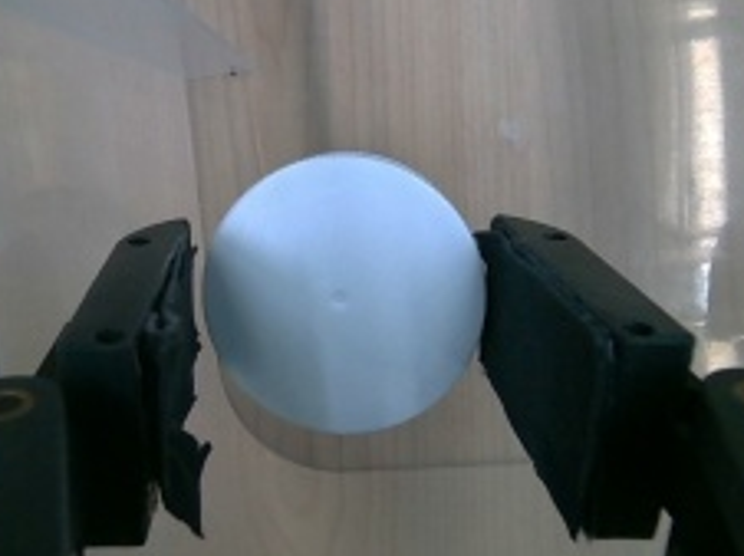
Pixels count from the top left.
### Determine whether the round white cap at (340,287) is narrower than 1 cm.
No

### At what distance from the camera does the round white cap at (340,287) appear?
Roughly 8 cm

